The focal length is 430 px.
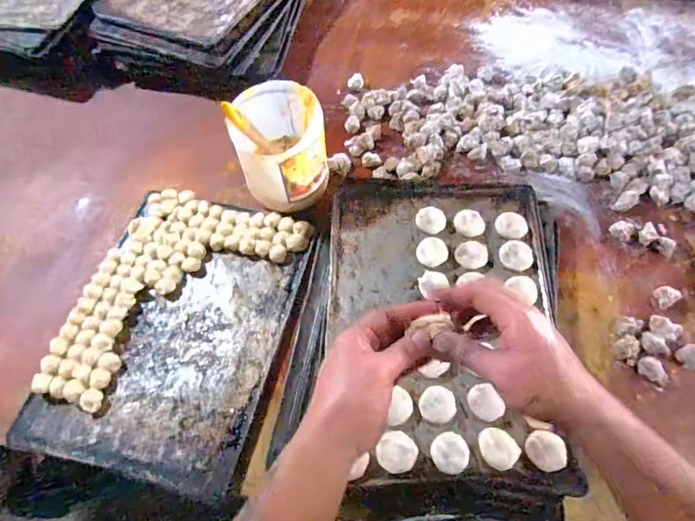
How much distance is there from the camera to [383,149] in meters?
0.840

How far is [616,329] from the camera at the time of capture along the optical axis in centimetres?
63.9

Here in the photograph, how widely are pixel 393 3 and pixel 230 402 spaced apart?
0.923m

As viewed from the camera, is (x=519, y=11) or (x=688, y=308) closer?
(x=688, y=308)

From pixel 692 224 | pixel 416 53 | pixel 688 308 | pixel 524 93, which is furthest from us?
pixel 416 53

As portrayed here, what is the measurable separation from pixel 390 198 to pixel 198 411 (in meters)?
0.439

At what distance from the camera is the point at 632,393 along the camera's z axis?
2.014 feet

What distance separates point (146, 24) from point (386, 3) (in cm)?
52.4

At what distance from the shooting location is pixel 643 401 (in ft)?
1.993

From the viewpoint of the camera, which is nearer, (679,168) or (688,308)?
(688,308)

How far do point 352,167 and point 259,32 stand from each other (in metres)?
0.349

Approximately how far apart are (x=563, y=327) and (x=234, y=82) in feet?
2.496

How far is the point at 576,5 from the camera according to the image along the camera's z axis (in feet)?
3.277

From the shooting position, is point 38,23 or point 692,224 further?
point 38,23

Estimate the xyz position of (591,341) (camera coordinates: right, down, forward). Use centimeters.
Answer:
(37.0, 12.3, 64.6)

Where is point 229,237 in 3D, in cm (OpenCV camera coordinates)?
(-20.0, -3.8, 73.0)

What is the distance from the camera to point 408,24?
3.171ft

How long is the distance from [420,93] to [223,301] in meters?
0.569

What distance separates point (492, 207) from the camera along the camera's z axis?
697 millimetres

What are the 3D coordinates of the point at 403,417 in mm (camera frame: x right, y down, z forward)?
(70, 199, 542)

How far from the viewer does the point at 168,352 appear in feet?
2.154

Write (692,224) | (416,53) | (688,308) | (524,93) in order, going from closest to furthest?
(688,308)
(692,224)
(524,93)
(416,53)

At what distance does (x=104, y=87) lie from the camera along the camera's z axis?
906mm
